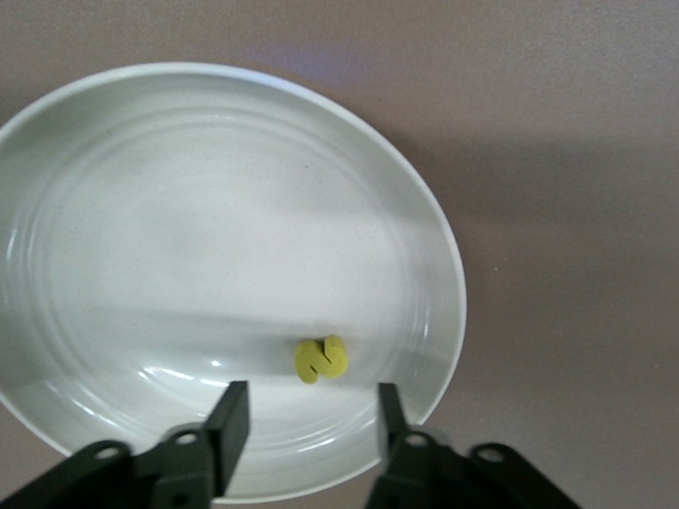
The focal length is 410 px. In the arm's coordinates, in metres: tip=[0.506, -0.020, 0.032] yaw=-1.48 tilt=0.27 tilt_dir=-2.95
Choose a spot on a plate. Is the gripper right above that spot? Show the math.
Plate: pixel (204, 217)
Spot straight below the gripper: (316, 367)
Error right in the image ≈ -0.043 m
Error up in the image ≈ 0.069 m
Image right, in the arm's axes = (cos(yaw), sin(yaw)) = (cos(-1.48), sin(-1.48)) = (0.091, -0.996)
Image up, in the arm's axes = (-sin(yaw), cos(yaw)) = (0.996, 0.091)
Move = error right × image right + error up × image up = -0.043 × (0.091, -0.996) + 0.069 × (0.996, 0.091) = (0.065, 0.049) m
New position = tip + move = (0.506, -0.020) + (0.065, 0.049) = (0.571, 0.029) m
Distance to move = √(0.065² + 0.049²) = 0.081 m
Lined up (within 0.02 m)? 0.081 ≥ 0.02, so no
